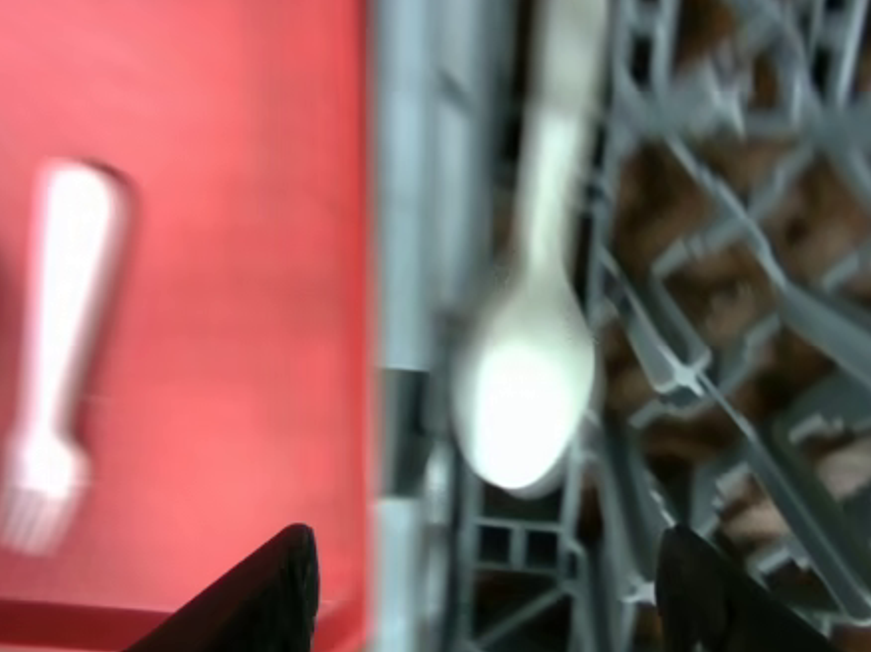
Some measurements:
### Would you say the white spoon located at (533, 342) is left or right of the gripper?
right

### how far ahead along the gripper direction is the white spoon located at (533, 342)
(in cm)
7.8cm ahead.

